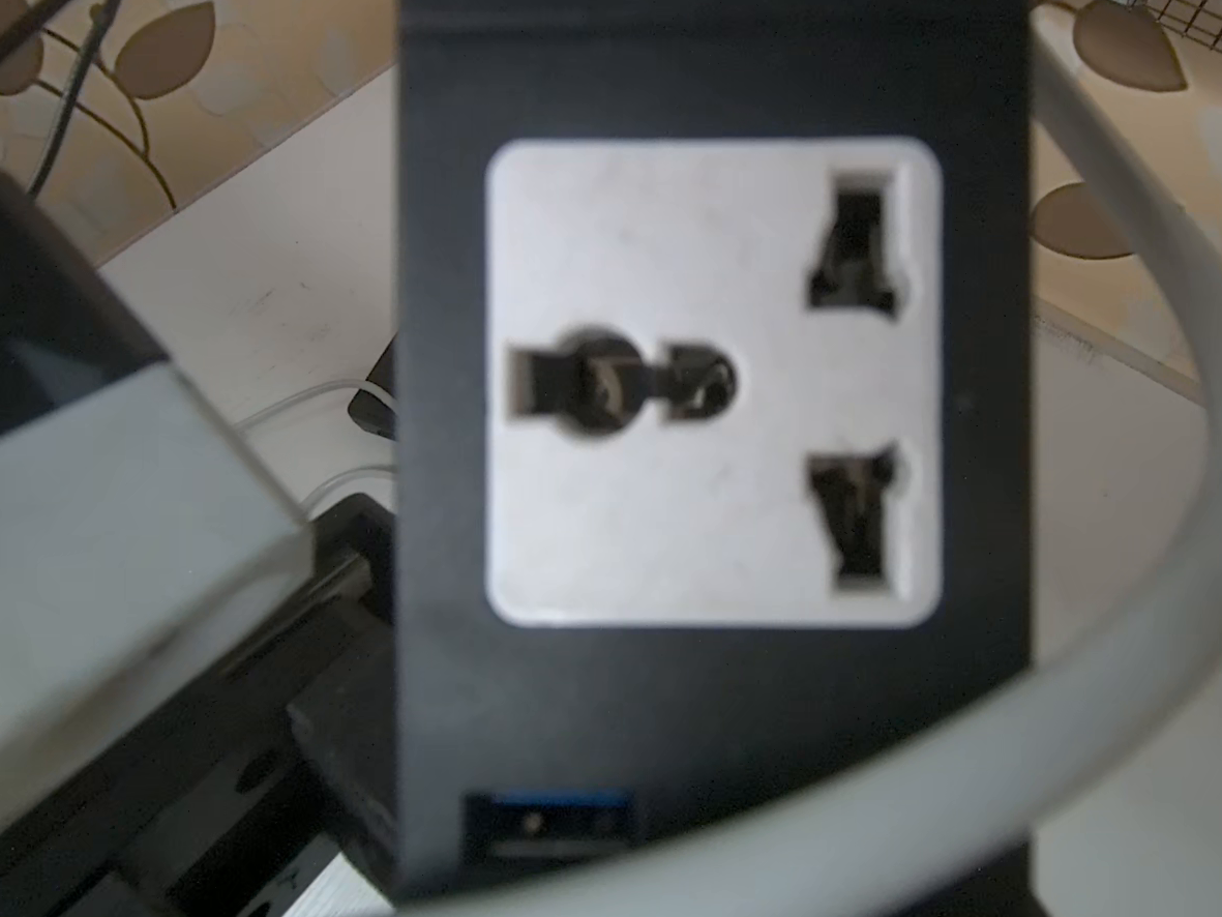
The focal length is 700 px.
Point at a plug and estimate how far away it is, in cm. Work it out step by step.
Location: (713, 278)
Opposite edges: (489, 381), (939, 381)
Size in the image = 939 − 489 = 450 px
Real size ≈ 3.6 cm
Depth = focal length × real size ÷ size in the image = 700 × 3.6 ÷ 450 = 5.6 cm
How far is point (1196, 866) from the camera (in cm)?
43.2
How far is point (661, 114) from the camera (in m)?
0.057
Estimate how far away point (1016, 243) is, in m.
0.057
